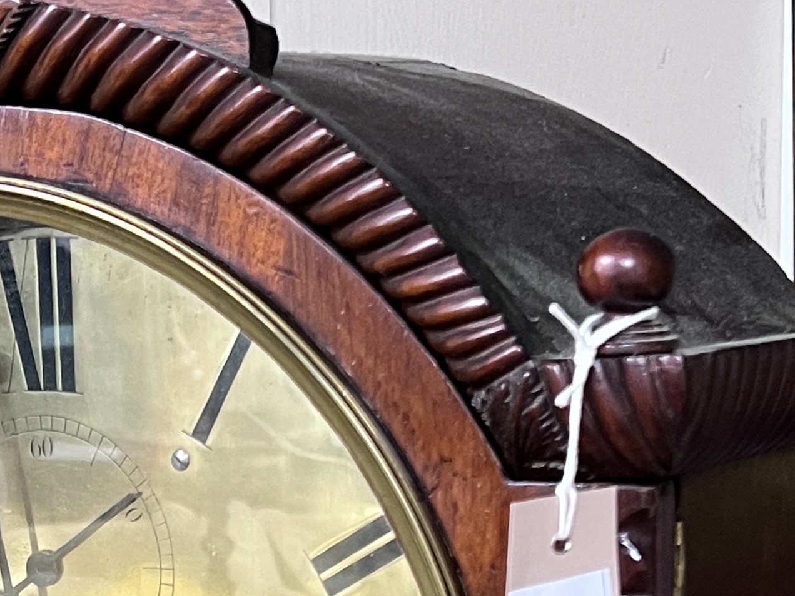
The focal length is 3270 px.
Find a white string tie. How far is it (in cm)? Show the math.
Location: (577, 397)
Opposite edges: (555, 548), (597, 310)
Size in pixels = sqrt((597 - 555)**2 + (548 - 310)**2) = 242 px
True size ~ 6.5 cm
Depth = focal length * true size / size in pixels = 3270 * 6.5 / 242 = 87.8 cm
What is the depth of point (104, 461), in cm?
98.5
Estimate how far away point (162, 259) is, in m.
0.937
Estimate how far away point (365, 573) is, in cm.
94.6
